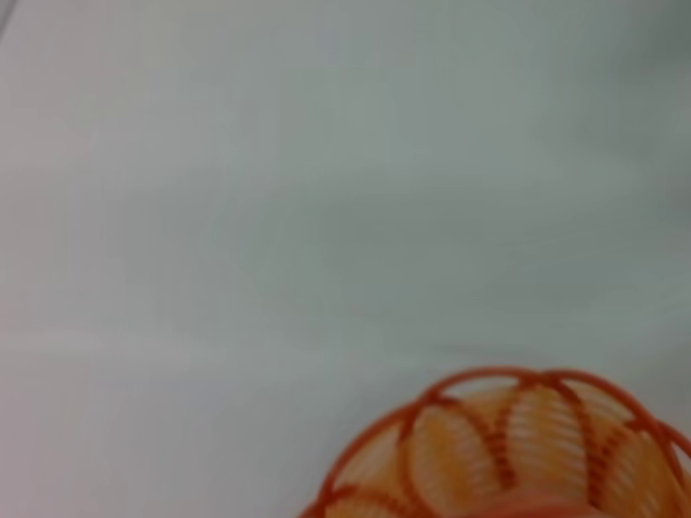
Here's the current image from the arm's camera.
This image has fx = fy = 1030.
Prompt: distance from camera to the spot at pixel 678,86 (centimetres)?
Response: 38 cm

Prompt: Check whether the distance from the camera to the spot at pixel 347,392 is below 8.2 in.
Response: no

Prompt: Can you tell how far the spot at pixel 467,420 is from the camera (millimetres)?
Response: 289 mm

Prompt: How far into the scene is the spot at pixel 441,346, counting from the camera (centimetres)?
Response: 35 cm

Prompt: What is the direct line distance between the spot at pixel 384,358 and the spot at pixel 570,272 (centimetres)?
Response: 7 cm

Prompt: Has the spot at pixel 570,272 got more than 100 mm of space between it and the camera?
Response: yes

